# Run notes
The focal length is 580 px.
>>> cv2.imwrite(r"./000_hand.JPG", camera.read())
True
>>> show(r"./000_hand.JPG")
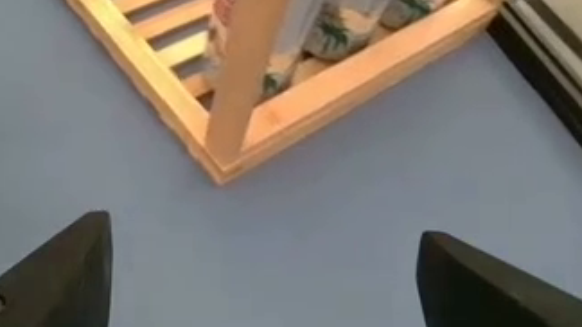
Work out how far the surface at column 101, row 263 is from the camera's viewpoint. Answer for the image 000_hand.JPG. 80 millimeters
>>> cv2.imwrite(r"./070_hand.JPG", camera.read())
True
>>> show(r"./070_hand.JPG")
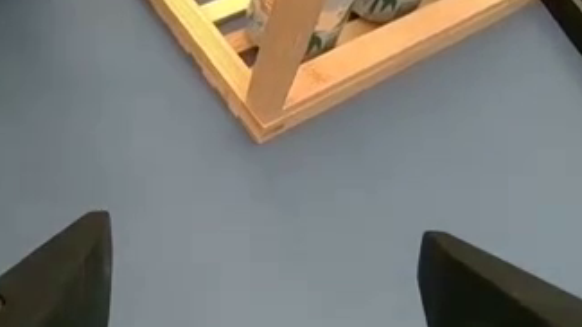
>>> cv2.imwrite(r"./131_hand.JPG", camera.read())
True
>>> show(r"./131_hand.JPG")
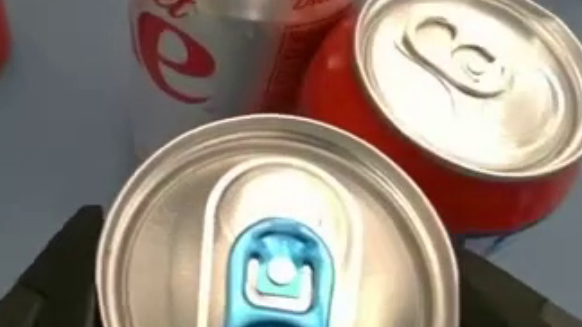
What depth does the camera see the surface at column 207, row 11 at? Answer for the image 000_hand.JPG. 389 millimeters
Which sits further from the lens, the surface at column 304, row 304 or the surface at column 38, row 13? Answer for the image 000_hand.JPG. the surface at column 38, row 13
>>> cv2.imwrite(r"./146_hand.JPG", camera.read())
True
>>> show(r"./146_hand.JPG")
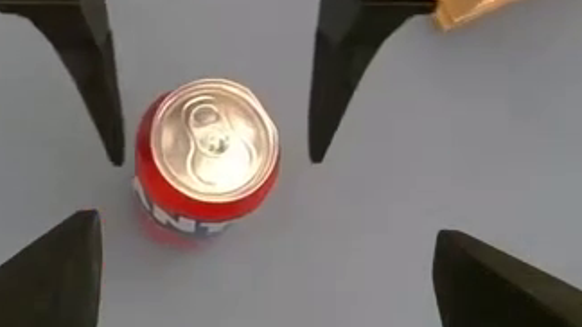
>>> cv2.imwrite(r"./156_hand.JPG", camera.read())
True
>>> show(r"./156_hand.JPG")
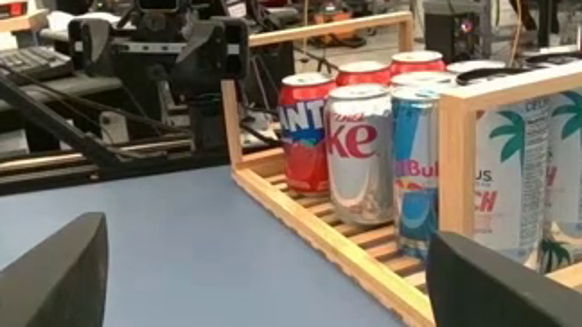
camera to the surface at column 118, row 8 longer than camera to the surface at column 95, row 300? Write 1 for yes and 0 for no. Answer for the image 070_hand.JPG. 1
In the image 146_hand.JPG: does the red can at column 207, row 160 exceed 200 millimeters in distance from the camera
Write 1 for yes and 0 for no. 1
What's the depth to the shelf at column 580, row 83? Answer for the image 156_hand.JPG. 343 millimeters
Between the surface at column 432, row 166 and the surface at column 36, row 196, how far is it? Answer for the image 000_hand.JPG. 233 millimeters
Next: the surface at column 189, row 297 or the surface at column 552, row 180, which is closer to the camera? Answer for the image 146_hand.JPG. the surface at column 189, row 297
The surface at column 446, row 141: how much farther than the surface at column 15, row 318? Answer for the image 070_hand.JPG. 297 millimeters
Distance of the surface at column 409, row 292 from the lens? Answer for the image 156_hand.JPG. 418 millimeters
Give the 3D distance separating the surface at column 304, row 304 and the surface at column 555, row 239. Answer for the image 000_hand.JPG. 164 millimeters
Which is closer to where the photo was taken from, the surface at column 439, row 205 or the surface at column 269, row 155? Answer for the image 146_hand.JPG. the surface at column 269, row 155
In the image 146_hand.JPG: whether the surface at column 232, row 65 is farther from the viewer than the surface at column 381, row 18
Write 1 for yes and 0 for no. 1
